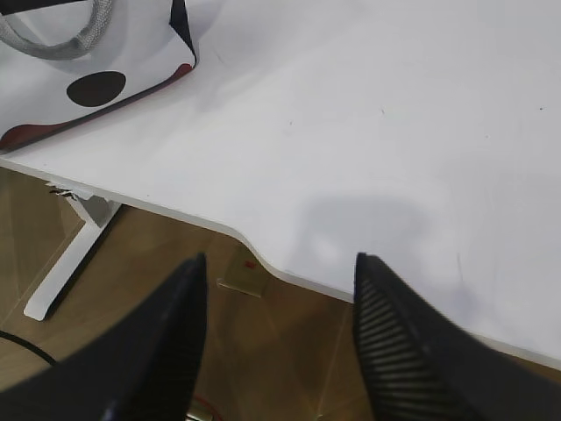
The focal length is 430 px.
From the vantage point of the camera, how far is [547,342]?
0.998 ft

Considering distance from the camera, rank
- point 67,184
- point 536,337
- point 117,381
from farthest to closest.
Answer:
point 67,184 > point 536,337 > point 117,381

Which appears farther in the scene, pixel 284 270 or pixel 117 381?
pixel 284 270

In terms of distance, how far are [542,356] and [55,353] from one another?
3.804ft

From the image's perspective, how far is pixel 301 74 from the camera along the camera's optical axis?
1.553ft

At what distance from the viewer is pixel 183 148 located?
418 mm

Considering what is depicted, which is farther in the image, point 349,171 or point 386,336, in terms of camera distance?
point 349,171

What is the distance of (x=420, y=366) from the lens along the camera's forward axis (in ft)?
0.236

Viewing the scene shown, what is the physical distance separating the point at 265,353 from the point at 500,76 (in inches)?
34.59

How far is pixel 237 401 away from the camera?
1041 mm

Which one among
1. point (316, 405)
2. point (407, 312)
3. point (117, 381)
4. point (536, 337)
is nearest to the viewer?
point (117, 381)

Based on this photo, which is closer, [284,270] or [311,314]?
[284,270]

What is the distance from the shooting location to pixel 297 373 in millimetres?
1074

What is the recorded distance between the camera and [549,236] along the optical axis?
0.351 metres

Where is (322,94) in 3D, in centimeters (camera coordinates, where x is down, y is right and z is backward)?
(-10.6, 4.2, -45.4)

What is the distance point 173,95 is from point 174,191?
0.129 m

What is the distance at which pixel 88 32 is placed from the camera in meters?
0.357

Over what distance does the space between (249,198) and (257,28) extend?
0.247 m

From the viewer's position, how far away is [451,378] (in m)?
0.066

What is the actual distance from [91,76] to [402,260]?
320mm

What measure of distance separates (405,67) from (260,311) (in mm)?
850

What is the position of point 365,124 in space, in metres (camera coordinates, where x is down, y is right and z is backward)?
(-0.069, 0.083, -0.427)

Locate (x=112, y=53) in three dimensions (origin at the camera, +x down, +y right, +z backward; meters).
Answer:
(-0.128, -0.154, -0.394)
